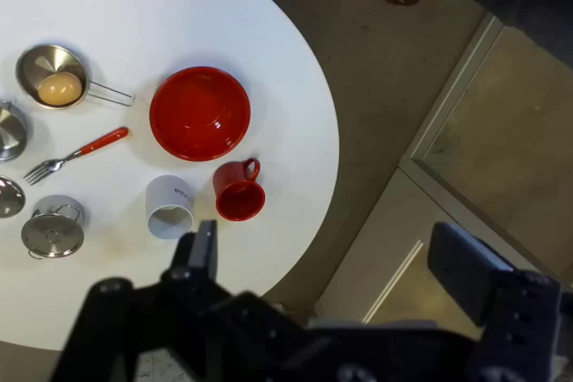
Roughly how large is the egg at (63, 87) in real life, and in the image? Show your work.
Actual size ≈ 6.7 cm
Opposite edges: (38, 95), (80, 83)
Size in the image = √((80 − 38)² + (95 − 83)²) = 44 px
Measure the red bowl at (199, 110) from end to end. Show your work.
Actual size ≈ 16.0 cm
Opposite edges: (149, 114), (250, 114)
Size in the image = 250 − 149 = 101 px
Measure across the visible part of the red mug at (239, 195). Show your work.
Actual size ≈ 11.2 cm
Opposite edges: (234, 162), (243, 220)
Size in the image = √((243 − 234)² + (220 − 162)²) = 59 px
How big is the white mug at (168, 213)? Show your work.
Actual size ≈ 11.9 cm
Opposite edges: (166, 175), (171, 239)
Size in the image = √((171 − 166)² + (239 − 175)²) = 64 px
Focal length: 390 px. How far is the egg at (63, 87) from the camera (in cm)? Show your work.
Depth = focal length × actual size / size in the image = 390 × 6.7 / 44 = 59.4 cm
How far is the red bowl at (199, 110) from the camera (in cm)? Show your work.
Depth = focal length × actual size / size in the image = 390 × 16.0 / 101 = 61.8 cm
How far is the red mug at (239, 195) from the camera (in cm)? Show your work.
Depth = focal length × actual size / size in the image = 390 × 11.2 / 59 = 74.0 cm
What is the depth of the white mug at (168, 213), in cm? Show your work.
Depth = focal length × actual size / size in the image = 390 × 11.9 / 64 = 72.5 cm
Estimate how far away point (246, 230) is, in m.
0.84
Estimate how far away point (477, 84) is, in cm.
129.3
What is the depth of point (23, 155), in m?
0.65
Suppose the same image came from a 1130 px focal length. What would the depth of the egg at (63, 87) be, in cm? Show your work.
Depth = focal length × actual size / size in the image = 1130 × 6.7 / 44 = 172.1 cm
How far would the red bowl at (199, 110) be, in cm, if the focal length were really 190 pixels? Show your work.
Depth = focal length × actual size / size in the image = 190 × 16.0 / 101 = 30.1 cm
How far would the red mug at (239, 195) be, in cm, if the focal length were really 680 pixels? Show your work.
Depth = focal length × actual size / size in the image = 680 × 11.2 / 59 = 129.1 cm
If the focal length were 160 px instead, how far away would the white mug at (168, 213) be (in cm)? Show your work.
Depth = focal length × actual size / size in the image = 160 × 11.9 / 64 = 29.8 cm
